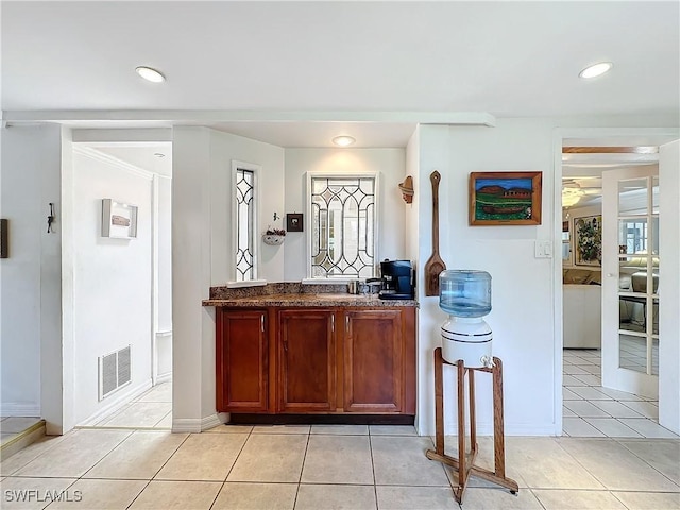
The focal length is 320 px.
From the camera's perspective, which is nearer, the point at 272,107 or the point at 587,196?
the point at 272,107

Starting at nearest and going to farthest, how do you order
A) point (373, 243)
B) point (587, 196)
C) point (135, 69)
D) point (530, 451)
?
1. point (135, 69)
2. point (530, 451)
3. point (373, 243)
4. point (587, 196)

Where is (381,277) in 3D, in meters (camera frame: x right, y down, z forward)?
(0.36, 0.20, 2.79)

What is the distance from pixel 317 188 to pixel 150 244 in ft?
6.27

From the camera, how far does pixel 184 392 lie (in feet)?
7.88

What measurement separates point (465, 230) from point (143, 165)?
303cm

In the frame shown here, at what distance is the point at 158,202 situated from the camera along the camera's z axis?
11.5 ft

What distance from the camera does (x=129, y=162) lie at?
301 cm

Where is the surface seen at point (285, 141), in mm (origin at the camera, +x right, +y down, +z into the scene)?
(-468, -968, 2771)

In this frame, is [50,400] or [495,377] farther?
[50,400]

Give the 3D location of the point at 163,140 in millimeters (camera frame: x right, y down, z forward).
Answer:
(-1342, -867, 2459)

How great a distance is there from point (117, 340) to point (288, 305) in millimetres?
1756

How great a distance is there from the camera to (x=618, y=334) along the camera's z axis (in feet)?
10.1

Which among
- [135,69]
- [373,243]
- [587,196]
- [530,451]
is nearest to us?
[135,69]

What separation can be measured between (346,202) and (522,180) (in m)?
1.41

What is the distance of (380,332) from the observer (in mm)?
2441

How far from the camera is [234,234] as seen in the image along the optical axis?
2623 millimetres

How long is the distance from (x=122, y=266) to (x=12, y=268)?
2.42ft

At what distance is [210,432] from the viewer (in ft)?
7.82

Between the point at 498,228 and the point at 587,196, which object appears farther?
the point at 587,196

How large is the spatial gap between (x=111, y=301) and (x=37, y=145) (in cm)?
133

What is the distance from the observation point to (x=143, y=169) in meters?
3.25

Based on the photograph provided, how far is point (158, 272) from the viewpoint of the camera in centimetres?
351
